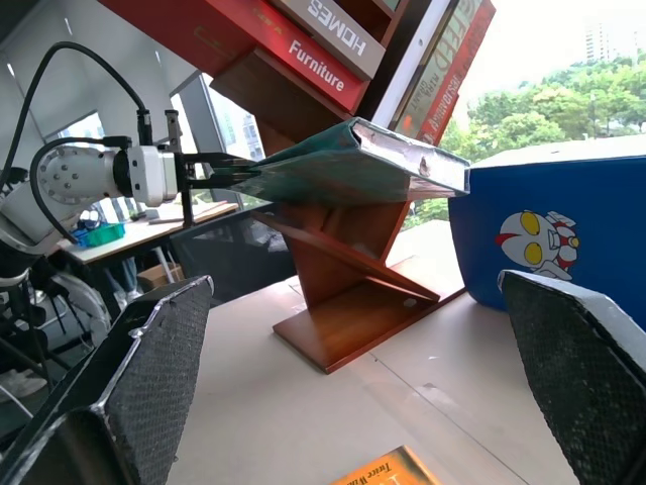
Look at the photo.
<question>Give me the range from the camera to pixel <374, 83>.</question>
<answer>I'd say 43.2 cm.</answer>
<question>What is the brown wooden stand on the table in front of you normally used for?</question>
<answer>It is normally used for holding and displaying books.</answer>
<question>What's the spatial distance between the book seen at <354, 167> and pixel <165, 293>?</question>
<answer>Best guess: 21.6 cm.</answer>
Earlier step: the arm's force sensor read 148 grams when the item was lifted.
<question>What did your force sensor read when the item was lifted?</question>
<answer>It read 148 grams.</answer>
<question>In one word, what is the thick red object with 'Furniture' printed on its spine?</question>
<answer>Book</answer>
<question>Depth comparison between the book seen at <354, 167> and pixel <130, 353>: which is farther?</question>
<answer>I think the book seen at <354, 167>.</answer>
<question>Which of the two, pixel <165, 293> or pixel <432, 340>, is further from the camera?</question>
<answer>Pixel <432, 340> is further.</answer>
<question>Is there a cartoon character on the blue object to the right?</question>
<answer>Yes, there is one.</answer>
